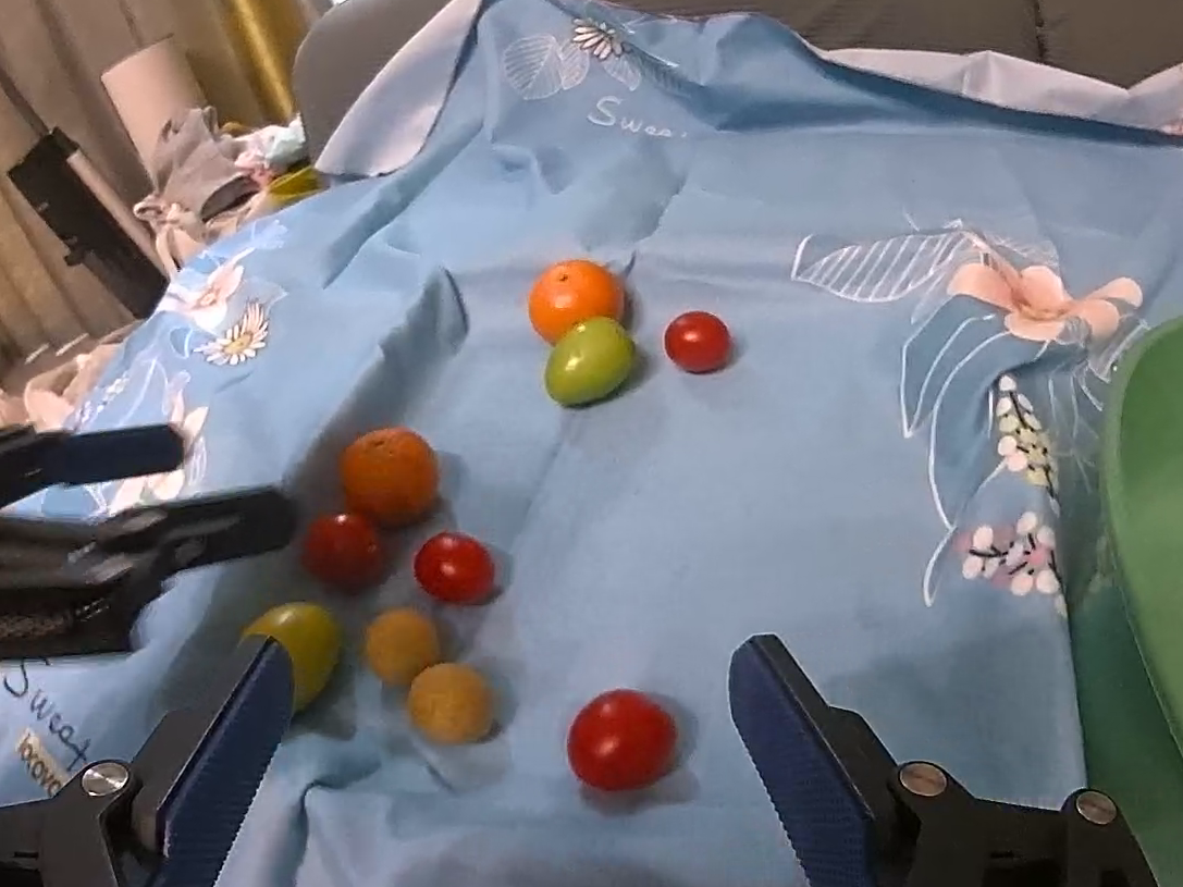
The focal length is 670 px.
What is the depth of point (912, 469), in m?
0.219
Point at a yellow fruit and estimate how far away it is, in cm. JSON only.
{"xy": [452, 695], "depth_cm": 19.1}
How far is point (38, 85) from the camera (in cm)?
111.1
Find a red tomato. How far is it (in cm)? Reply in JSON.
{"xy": [621, 735], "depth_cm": 16.4}
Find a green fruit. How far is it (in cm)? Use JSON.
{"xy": [591, 357], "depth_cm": 28.3}
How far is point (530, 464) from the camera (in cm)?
28.1
